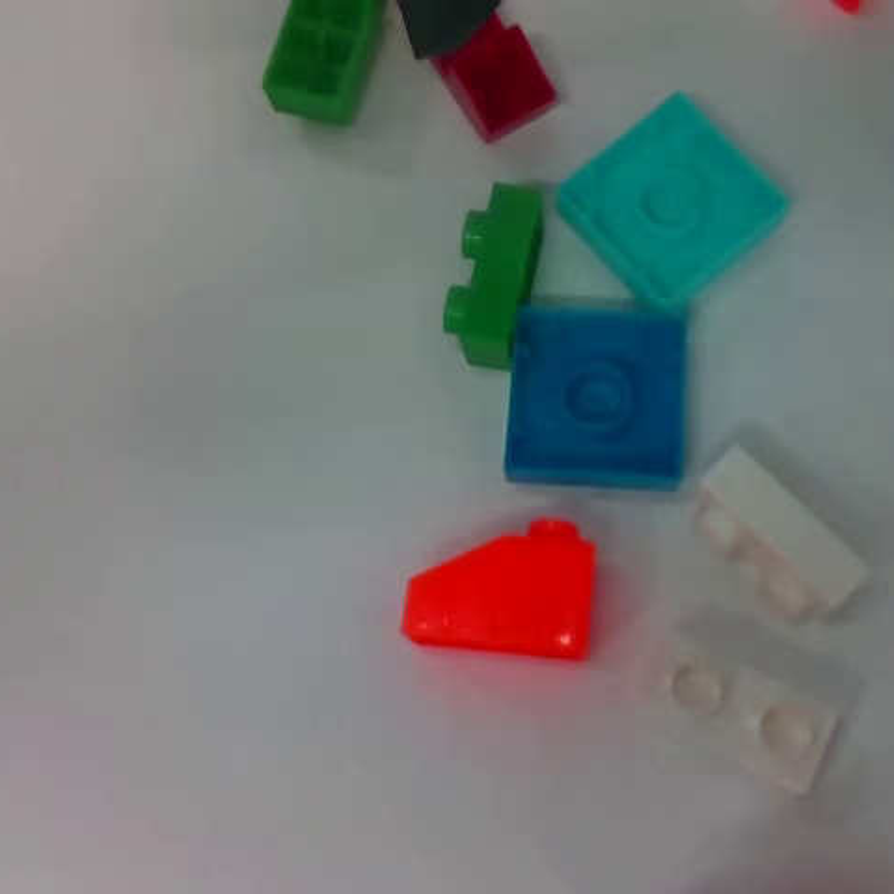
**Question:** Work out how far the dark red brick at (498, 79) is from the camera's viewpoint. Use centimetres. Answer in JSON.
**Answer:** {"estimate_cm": 23.0}

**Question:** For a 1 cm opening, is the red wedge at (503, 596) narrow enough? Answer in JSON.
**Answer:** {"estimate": false}

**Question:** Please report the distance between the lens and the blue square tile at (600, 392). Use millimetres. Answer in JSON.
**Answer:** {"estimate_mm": 207}

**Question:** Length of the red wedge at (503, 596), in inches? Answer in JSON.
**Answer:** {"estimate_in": 1.2}

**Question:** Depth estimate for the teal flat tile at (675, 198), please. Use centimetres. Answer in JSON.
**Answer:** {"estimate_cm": 21.9}

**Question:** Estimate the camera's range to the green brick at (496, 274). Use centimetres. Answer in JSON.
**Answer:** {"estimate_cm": 20.9}

